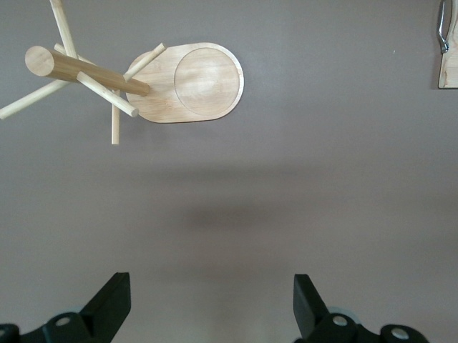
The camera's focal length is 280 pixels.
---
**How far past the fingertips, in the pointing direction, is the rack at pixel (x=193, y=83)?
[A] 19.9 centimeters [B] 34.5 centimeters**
B

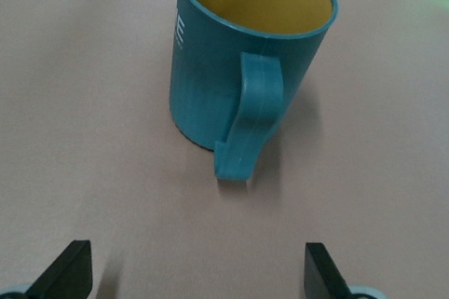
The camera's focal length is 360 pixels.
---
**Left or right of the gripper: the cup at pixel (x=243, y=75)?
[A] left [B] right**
B

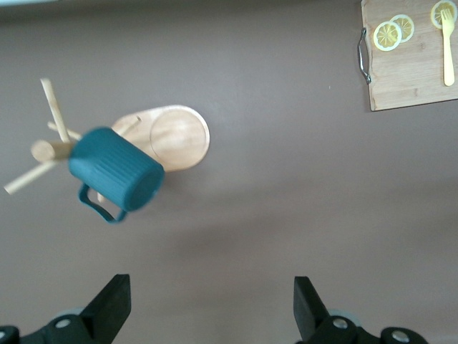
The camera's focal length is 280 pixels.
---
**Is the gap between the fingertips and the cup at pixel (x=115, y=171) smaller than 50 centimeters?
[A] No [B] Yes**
B

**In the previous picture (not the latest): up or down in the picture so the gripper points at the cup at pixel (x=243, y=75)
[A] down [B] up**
B

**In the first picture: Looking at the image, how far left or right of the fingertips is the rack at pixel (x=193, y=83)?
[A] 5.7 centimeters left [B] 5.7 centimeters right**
A

